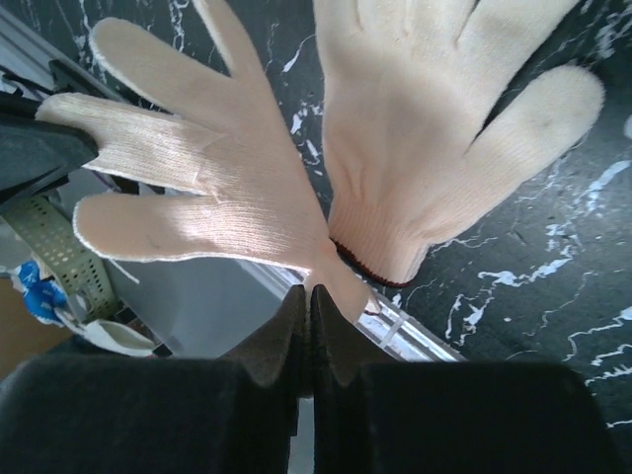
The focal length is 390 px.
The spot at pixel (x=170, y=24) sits 29 centimetres from the camera.
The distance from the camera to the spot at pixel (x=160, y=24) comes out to 30 centimetres.
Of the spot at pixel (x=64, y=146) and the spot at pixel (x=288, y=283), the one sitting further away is the spot at pixel (x=288, y=283).
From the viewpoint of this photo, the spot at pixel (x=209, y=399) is 3 centimetres away.
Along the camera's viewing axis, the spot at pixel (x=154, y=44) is 15 centimetres out.
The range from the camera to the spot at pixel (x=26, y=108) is 14 centimetres.
